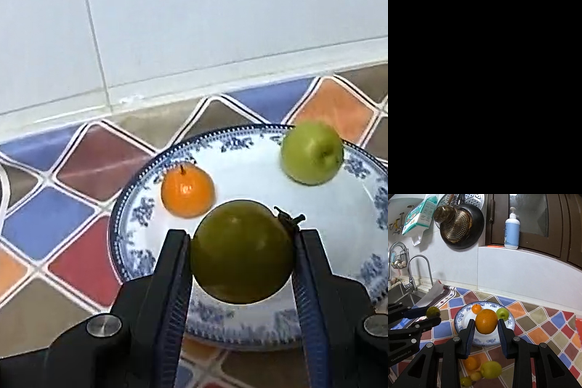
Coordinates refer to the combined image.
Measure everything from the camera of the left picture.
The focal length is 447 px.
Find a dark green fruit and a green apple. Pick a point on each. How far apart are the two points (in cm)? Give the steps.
Dark green fruit: at (243, 251), depth ~ 10.4 cm
Green apple: at (312, 152), depth ~ 33.2 cm
Difference in the image plane ~ 5.5 cm
Depth difference = 33.2 - 10.4 = 22.8 cm
Distance = sqrt(difference in the image plane**2 + depth difference**2) = sqrt(5.5**2 + 22.8**2) = 23.5 cm
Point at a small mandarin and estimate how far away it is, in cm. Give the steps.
Position in the image: (187, 192)
Opposite edges: (188, 162), (188, 218)
Span in pixels = 218 - 162 = 56 px
Physical span ~ 4.1 cm
Distance = focal length * physical span / span in pixels = 447 * 4.1 / 56 = 32.7 cm
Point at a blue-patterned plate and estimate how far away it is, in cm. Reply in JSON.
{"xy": [381, 217], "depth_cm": 30.9}
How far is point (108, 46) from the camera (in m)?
0.371
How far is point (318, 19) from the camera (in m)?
0.418
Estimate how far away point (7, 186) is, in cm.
36.9
